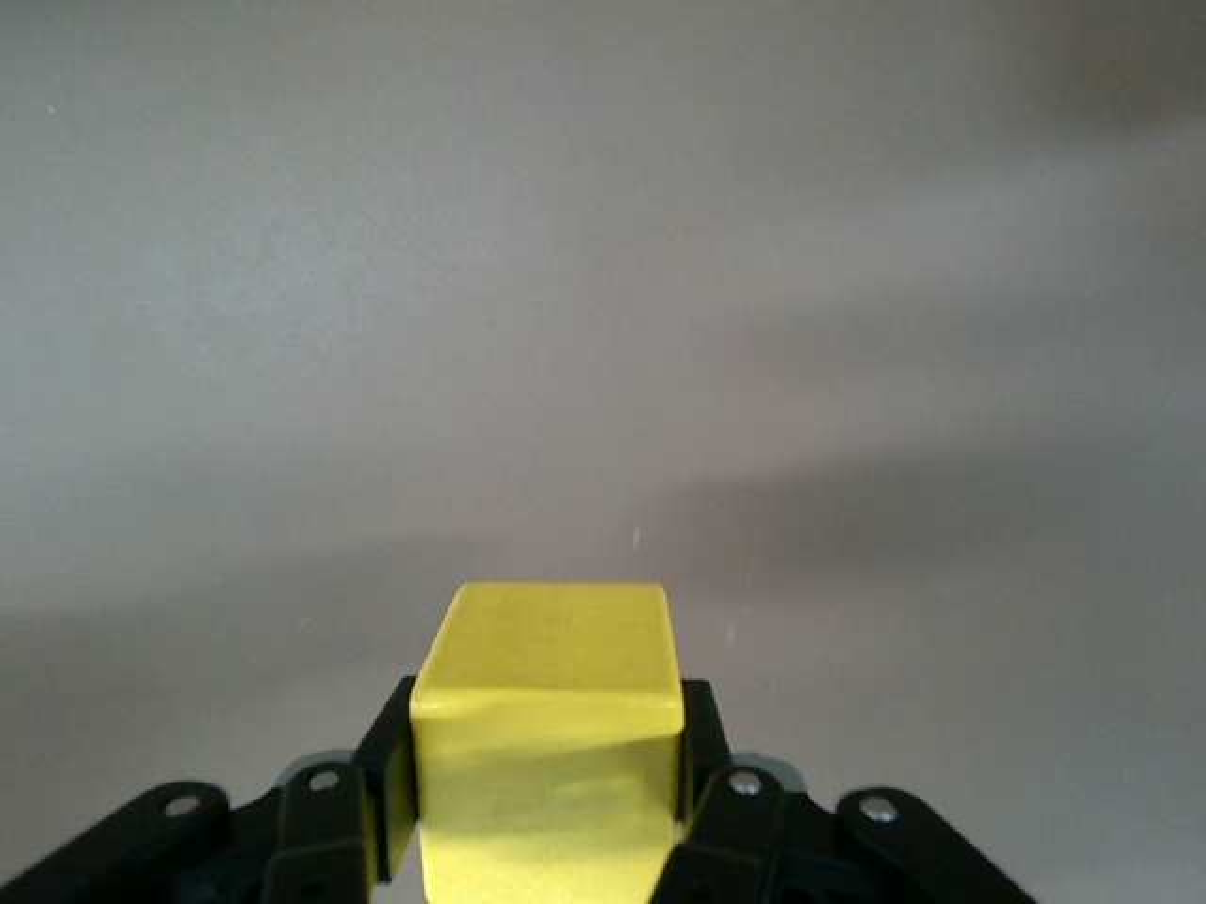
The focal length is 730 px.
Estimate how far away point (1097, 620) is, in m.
0.34
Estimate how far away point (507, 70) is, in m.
0.30
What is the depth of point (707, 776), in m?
0.12
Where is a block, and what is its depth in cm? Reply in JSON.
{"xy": [547, 701], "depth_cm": 12.8}
